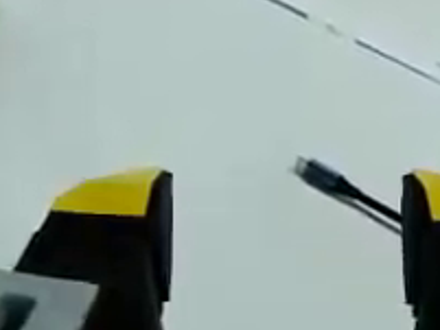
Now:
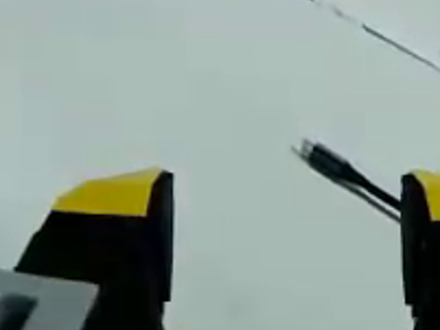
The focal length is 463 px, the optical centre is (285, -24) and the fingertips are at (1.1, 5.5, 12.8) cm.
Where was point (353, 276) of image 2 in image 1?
[350, 288]
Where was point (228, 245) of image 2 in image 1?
[227, 262]
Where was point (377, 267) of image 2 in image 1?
[375, 280]
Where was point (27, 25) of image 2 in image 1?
[25, 53]
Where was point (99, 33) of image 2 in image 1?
[96, 60]
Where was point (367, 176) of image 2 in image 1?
[362, 189]
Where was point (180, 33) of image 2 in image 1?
[175, 58]
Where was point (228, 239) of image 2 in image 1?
[227, 256]
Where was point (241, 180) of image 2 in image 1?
[239, 198]
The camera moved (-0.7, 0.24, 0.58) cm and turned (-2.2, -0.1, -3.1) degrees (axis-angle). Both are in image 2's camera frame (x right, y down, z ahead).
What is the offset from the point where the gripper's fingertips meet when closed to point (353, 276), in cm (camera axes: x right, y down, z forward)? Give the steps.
In image 1: (350, 288)
Lens distortion: too large to triangulate
Estimated depth: about 15.7 cm
Right of the camera: about 2.7 cm
Down from the camera: about 12.1 cm
Offset = (right, down, depth) - fingertips = (2.7, 12.1, 15.7) - (1.1, 5.5, 12.8) = (1.6, 6.6, 2.9) cm
Between the fingers? no
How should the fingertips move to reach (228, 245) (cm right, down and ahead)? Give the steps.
In image 1: (227, 262)
Lens distortion: too large to triangulate
Estimated depth: about 15.6 cm
Right of the camera: about -2.2 cm
Down from the camera: about 10.4 cm
Offset = (right, down, depth) - fingertips = (-2.2, 10.4, 15.6) - (1.1, 5.5, 12.8) = (-3.3, 4.9, 2.8) cm
Between the fingers? no
